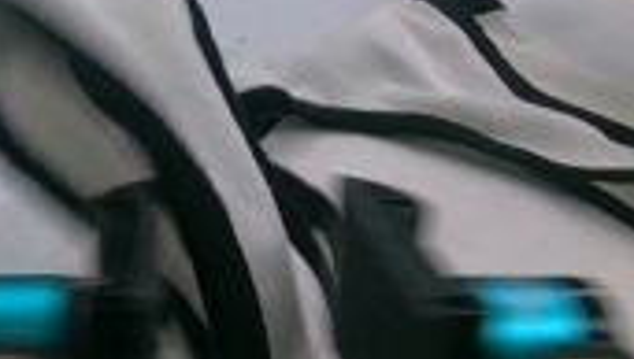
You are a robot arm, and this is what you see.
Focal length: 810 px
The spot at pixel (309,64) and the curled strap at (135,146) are 17.9 centimeters apart.
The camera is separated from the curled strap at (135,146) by 11.1 centimeters.
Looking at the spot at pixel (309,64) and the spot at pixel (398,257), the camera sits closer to the spot at pixel (398,257).
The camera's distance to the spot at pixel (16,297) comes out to 7.8 centimeters.
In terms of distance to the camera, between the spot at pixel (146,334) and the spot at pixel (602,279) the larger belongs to the spot at pixel (602,279).
